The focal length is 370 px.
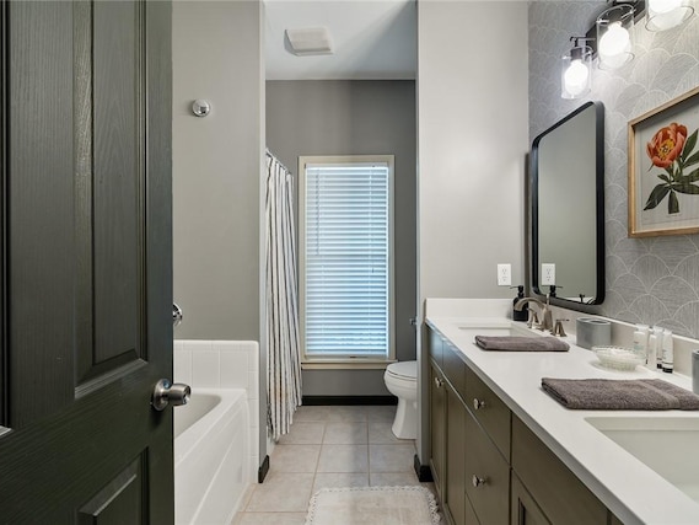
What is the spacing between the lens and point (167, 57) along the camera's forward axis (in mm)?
942

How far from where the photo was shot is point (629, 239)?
4.35 feet

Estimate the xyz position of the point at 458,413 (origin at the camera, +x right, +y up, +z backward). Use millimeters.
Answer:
(424, -584, -1405)

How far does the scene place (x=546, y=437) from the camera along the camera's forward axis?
2.25ft

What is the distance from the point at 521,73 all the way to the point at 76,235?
226cm

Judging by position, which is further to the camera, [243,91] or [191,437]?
[243,91]

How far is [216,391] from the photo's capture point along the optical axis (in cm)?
206

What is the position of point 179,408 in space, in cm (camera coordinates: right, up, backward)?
(-95, -82, -208)

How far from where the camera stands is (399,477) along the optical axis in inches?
80.5

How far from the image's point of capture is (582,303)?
5.22ft

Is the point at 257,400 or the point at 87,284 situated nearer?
the point at 87,284

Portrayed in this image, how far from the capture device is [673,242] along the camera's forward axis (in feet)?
3.69

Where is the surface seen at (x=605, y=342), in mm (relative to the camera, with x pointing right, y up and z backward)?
(963, -300, -1352)

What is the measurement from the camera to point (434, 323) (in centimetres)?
187

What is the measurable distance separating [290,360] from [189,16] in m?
2.19

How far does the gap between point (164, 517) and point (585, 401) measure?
990mm

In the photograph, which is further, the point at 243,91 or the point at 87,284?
the point at 243,91

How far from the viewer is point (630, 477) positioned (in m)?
0.53

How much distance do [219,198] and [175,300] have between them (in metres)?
0.64

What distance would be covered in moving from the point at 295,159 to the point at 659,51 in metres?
2.45

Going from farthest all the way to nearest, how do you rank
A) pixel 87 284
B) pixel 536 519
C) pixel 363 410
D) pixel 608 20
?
pixel 363 410 > pixel 608 20 > pixel 536 519 > pixel 87 284

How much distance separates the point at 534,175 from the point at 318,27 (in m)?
1.64

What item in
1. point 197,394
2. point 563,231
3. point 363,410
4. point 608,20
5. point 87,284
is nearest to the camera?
point 87,284
